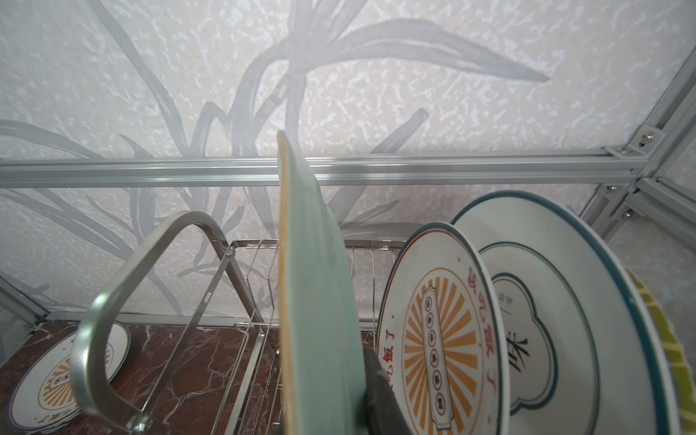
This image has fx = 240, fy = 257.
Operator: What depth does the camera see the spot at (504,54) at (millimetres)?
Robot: 270 millimetres
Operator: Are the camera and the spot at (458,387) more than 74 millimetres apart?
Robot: yes
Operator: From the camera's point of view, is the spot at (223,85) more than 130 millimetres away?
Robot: yes
